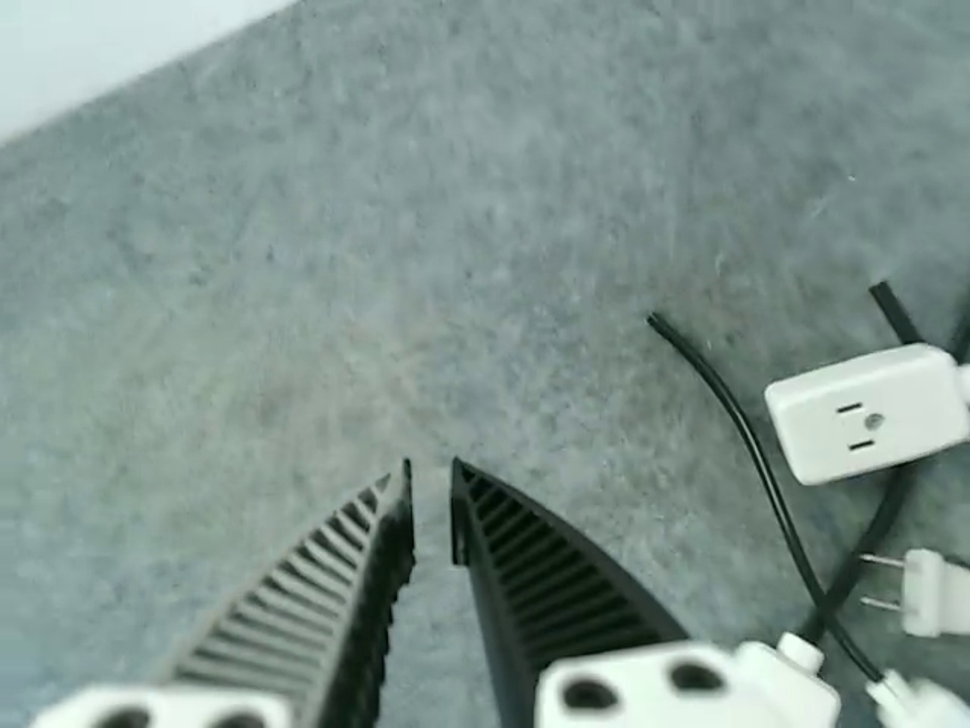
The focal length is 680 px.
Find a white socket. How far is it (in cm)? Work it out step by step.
Pixel: (864, 411)
Endpoints: (856, 359), (886, 465)
Size in the image = √((886 - 856)² + (465 - 359)²) = 110 px
True size ≈ 3.2 cm
Distance = focal length × true size / size in the image = 680 × 3.2 / 110 = 19.8 cm
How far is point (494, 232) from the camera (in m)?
0.273
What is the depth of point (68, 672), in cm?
28.7
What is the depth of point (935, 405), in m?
0.194
